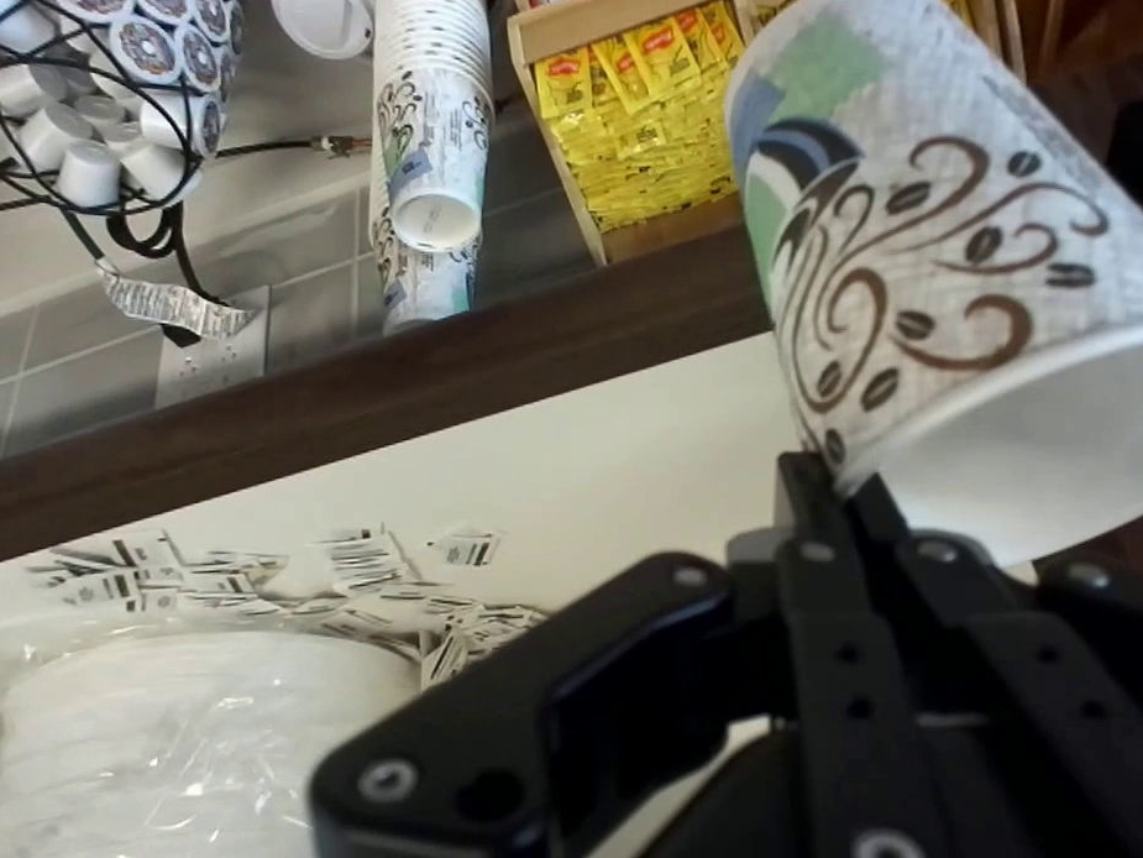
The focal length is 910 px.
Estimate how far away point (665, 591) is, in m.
0.116
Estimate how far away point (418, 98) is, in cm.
63.7
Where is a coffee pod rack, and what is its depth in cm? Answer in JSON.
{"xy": [103, 50], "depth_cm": 63.4}
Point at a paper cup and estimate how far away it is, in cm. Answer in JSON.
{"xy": [992, 365], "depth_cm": 12.8}
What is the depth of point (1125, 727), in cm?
8.6
